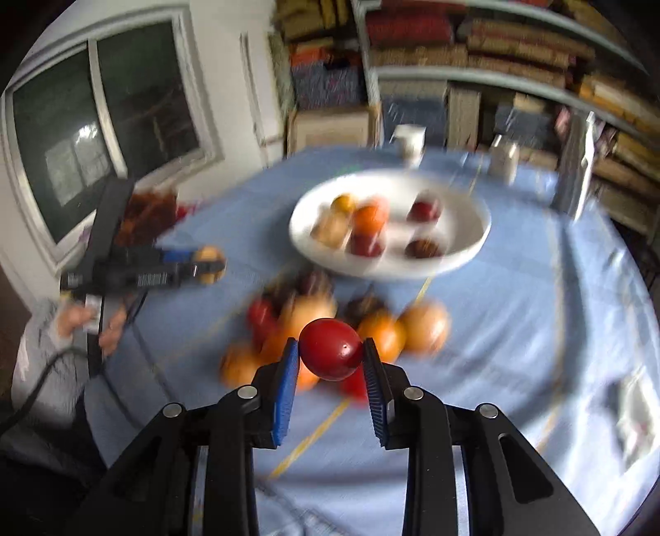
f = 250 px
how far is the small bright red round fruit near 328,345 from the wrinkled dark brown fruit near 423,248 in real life 7 in
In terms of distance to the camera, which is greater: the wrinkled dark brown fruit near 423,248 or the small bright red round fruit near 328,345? The wrinkled dark brown fruit
